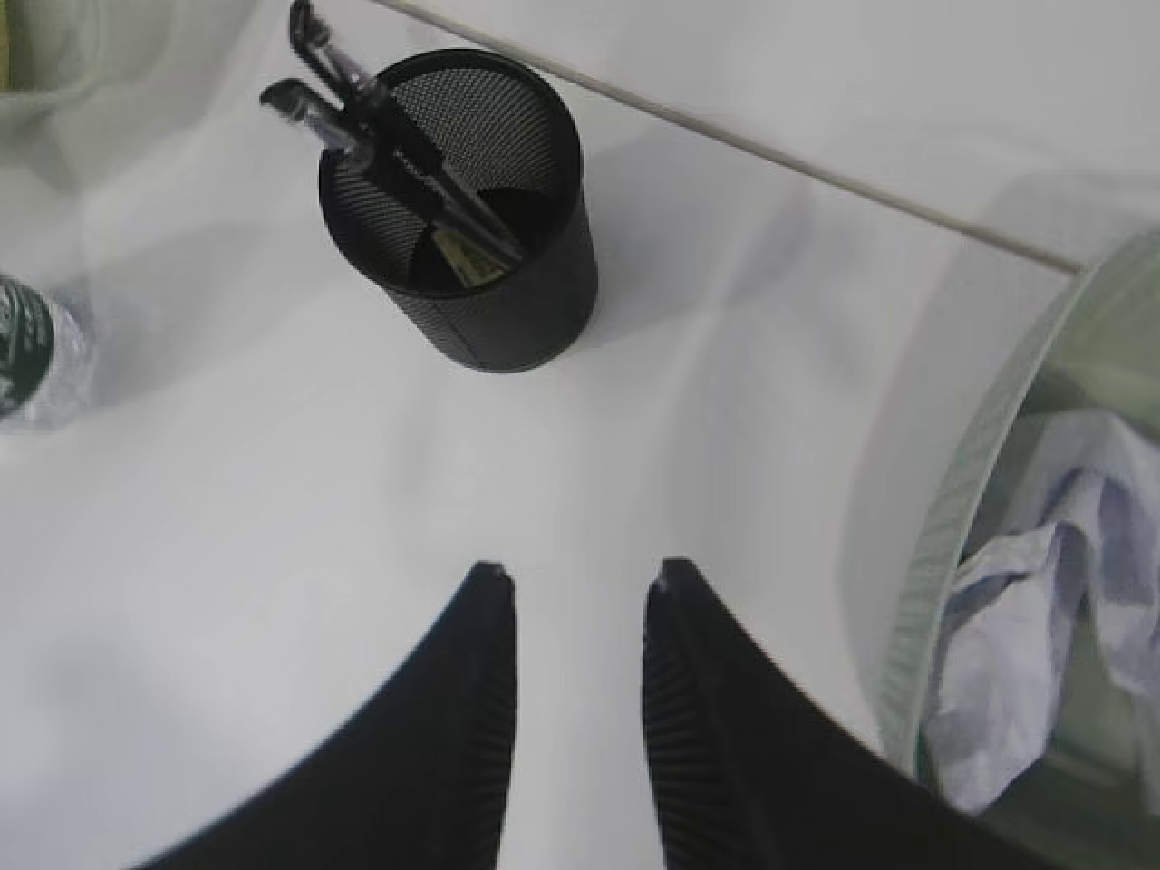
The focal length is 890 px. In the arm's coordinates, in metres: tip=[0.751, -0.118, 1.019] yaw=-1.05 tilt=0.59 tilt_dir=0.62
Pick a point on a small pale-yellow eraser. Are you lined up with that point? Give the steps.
Small pale-yellow eraser: at (475, 265)
Where the gripper would land: (604, 556)
Gap right in the picture ≈ -0.050 m
Gap up in the picture ≈ 0.118 m
Picture right, in the arm's axes = (cos(yaw), sin(yaw)) = (cos(-1.05), sin(-1.05)) = (0.498, -0.867)
Picture up, in the arm's axes = (-sin(yaw), cos(yaw)) = (0.867, 0.498)
Move = gap right × picture right + gap up × picture up = -0.050 × (0.498, -0.867) + 0.118 × (0.867, 0.498) = (0.077, 0.102) m
Target = tip + move = (0.751, -0.118) + (0.077, 0.102) = (0.828, -0.016) m
Length of the move = √(0.077² + 0.102²) = 0.128 m
Lined up (within 0.02 m)? 0.128 ≥ 0.02, so no
